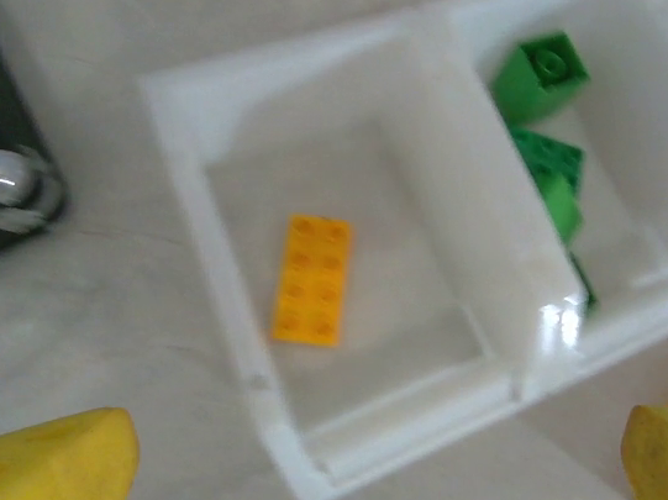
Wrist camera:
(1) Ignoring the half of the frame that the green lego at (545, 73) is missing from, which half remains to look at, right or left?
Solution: right
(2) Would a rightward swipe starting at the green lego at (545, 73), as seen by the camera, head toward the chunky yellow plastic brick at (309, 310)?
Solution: no
